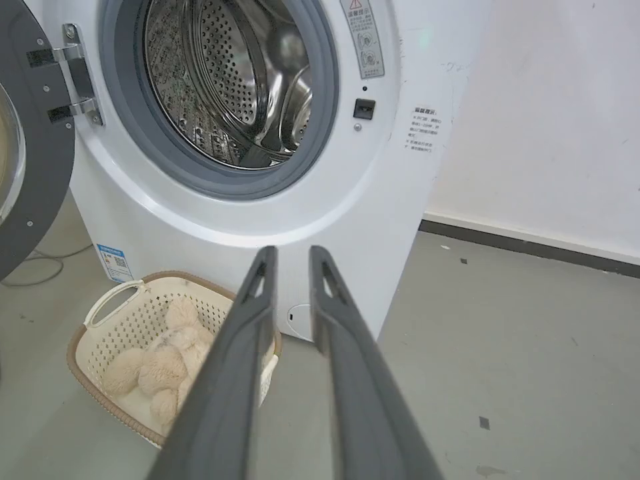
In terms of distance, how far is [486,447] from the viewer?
1.862 ft

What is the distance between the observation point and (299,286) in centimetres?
56.0

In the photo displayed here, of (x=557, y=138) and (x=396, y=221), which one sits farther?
(x=557, y=138)

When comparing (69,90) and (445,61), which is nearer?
(445,61)

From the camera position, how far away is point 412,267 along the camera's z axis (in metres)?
0.902

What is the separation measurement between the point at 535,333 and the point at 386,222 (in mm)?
566

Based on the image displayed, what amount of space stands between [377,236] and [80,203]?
55.1 cm

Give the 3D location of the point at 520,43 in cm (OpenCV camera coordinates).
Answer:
(42.1, -41.3, 70.9)

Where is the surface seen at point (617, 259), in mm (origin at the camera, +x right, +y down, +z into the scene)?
(805, 51, 934)

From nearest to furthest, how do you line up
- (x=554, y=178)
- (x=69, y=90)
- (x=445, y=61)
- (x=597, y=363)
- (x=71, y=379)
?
(x=445, y=61) → (x=69, y=90) → (x=71, y=379) → (x=597, y=363) → (x=554, y=178)

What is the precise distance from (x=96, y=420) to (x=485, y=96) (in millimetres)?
1025

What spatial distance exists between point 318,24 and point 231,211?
0.954 ft

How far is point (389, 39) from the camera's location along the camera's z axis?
0.339 meters

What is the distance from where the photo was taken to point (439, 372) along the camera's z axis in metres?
0.670

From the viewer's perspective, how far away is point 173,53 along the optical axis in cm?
65.1

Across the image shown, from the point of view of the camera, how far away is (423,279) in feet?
2.884

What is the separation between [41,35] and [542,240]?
1.151m

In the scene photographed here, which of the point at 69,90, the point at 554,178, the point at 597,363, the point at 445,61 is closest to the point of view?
the point at 445,61

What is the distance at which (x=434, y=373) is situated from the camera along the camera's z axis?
2.191 feet

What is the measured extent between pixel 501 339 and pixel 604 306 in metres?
0.339

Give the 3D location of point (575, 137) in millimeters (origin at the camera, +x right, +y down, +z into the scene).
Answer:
(584, -237, 786)

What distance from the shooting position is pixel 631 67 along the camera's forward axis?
69.0cm

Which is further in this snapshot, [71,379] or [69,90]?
[71,379]
